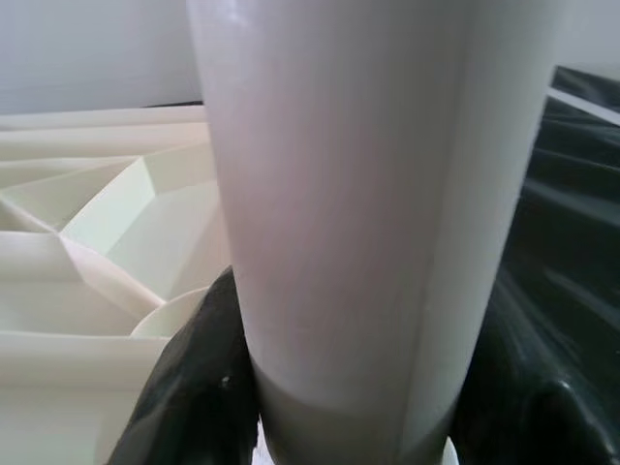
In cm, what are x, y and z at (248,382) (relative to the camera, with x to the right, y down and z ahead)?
(-0.9, 2.4, 6.1)

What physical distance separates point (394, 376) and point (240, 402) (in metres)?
0.023

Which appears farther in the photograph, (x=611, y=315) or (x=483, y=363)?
(x=611, y=315)

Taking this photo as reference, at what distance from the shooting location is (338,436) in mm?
58

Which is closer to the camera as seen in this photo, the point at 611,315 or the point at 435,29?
the point at 435,29

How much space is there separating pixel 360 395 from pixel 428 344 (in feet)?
0.039

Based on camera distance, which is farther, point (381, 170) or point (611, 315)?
point (611, 315)

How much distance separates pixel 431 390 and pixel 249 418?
28mm

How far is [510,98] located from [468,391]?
1.69 inches

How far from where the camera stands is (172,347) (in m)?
0.061

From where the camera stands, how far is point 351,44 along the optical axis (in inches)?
1.73

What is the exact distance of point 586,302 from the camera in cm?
21.1

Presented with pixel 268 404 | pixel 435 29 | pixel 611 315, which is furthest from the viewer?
pixel 611 315

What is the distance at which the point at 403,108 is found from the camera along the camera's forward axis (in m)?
0.047

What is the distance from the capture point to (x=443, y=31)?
0.043 meters

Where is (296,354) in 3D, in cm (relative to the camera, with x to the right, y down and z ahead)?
(-0.2, 1.8, 5.5)

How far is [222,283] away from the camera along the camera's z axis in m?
0.070

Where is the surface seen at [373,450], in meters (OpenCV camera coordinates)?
(0.010, 0.034, 0.059)

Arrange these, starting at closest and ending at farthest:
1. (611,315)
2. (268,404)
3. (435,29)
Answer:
(435,29)
(268,404)
(611,315)

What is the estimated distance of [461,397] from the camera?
6.2 centimetres

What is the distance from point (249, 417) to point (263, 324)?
1.7 cm

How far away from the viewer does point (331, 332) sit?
5.2cm
